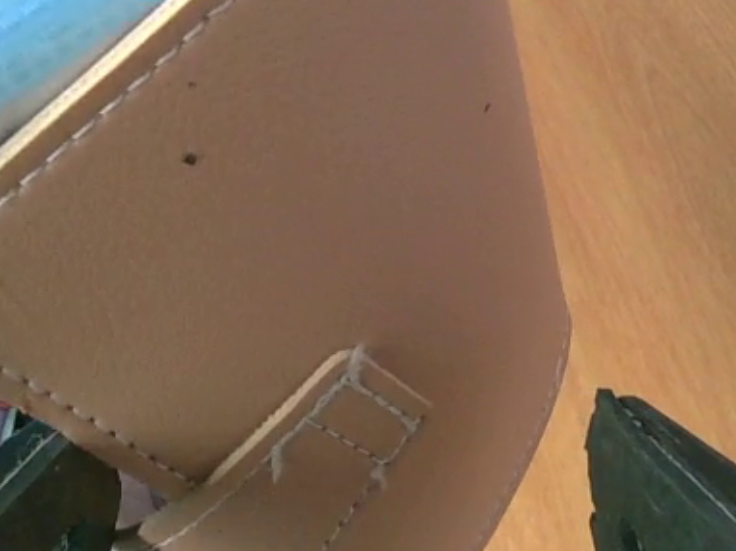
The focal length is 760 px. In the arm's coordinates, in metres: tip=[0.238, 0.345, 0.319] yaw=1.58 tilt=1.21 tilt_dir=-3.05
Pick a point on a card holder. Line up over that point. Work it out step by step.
Card holder: pixel (257, 262)
Where the gripper would land: (352, 438)
Error right in the image ≈ -0.005 m
Error up in the image ≈ 0.008 m
Image right, in the arm's axes = (cos(yaw), sin(yaw)) = (cos(1.58), sin(1.58)) = (-0.009, 1.000)
Image up, in the arm's axes = (-sin(yaw), cos(yaw)) = (-1.000, -0.009)
Move = error right × image right + error up × image up = -0.005 × (-0.009, 1.000) + 0.008 × (-1.000, -0.009) = (-0.008, -0.005) m
Goal = tip + move = (0.238, 0.345) + (-0.008, -0.005) = (0.230, 0.340) m
Distance to move = √((-0.008)² + (-0.005)²) = 0.009 m
Lined up before moving (within 0.02 m)? 0.009 < 0.02, so yes
